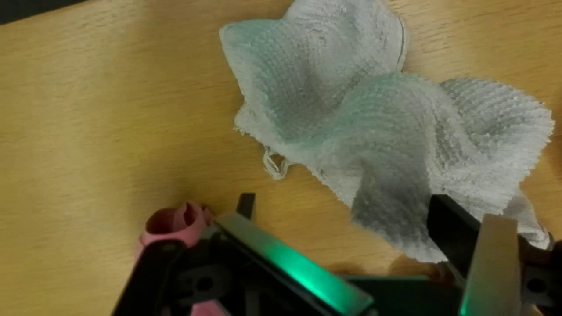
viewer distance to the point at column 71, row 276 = 298 mm
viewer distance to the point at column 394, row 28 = 217 mm
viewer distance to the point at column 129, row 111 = 259 mm
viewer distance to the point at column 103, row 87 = 256 mm
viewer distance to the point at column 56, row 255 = 294 mm
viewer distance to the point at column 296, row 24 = 214 mm
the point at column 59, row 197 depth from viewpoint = 281 mm
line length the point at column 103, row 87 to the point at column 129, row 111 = 27 mm
